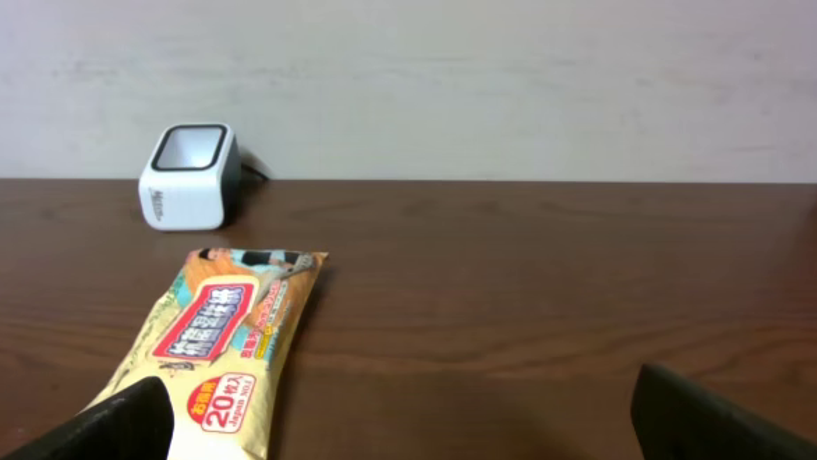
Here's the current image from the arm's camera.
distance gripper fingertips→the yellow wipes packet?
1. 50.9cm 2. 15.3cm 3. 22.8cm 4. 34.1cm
3
